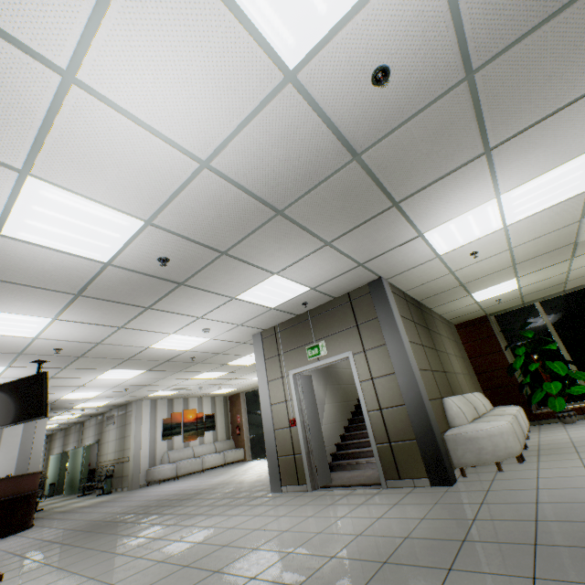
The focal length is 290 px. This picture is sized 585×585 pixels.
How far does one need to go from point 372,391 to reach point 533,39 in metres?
4.59

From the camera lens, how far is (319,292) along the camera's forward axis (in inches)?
219

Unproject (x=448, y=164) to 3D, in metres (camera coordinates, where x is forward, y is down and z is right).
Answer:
(3.09, -1.35, 1.65)

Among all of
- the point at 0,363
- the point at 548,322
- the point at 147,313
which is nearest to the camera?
the point at 147,313

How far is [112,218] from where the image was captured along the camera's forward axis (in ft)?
9.70

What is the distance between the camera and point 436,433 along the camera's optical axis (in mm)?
4328

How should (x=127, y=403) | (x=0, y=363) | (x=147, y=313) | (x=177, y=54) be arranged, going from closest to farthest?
(x=177, y=54) < (x=147, y=313) < (x=0, y=363) < (x=127, y=403)

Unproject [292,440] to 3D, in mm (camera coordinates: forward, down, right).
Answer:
(5824, 2939, -9)

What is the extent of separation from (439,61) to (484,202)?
231 centimetres

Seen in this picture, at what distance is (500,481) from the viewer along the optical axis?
3.81 m

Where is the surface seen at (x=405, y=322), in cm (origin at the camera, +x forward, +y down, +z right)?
(550, 56, 212)

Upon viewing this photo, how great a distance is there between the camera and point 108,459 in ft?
42.7

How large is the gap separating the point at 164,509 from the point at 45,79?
7.44m

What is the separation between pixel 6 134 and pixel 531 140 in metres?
4.57

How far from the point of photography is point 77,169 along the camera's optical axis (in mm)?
2408

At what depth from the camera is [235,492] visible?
21.8 feet

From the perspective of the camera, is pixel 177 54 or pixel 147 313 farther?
pixel 147 313

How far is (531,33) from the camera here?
208 centimetres

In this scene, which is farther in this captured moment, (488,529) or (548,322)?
(548,322)

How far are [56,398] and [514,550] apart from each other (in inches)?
477

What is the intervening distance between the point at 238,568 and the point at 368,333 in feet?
12.1

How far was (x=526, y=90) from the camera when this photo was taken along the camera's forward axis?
246cm

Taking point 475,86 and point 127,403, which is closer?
point 475,86
